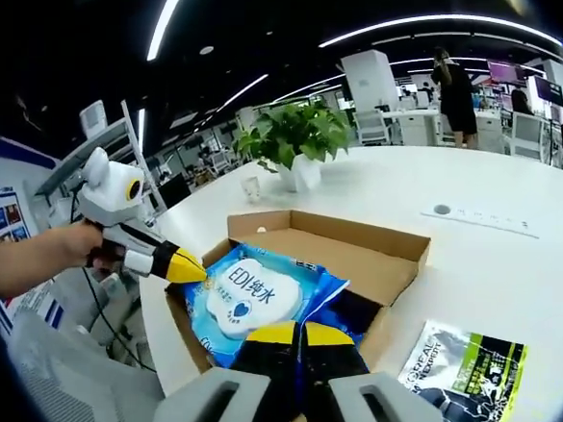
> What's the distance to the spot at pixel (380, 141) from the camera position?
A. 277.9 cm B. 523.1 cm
A. 277.9 cm
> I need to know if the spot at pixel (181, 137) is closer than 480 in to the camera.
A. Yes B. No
A. Yes
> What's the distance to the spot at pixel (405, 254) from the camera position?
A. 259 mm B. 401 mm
A. 259 mm
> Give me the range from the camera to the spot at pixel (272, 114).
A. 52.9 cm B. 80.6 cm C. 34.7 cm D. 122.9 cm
A. 52.9 cm
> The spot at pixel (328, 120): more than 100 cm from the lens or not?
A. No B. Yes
A. No
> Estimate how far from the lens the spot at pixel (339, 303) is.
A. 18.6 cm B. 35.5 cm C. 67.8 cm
A. 18.6 cm
